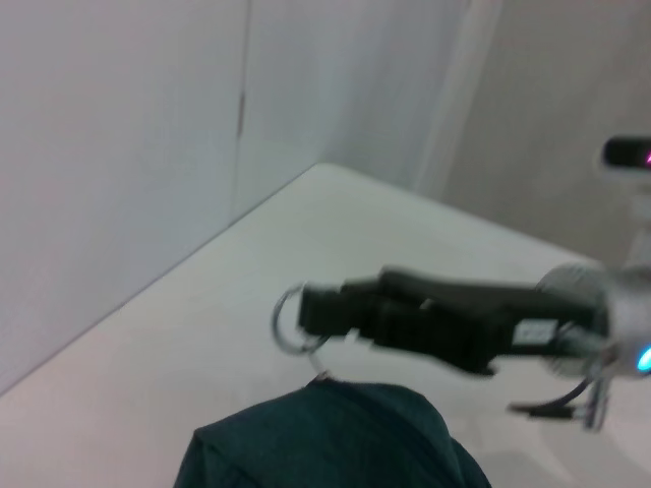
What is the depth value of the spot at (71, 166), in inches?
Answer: The spot at (71, 166) sits about 16.4 in away.
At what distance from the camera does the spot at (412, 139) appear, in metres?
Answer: About 1.136 m from the camera.
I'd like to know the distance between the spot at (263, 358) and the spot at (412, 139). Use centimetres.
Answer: Around 71.2 cm.
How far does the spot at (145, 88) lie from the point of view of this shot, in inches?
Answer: It's 17.6 in away.
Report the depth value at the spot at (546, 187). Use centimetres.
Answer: Approximately 140.0 cm.
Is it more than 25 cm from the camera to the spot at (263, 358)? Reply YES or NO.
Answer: YES
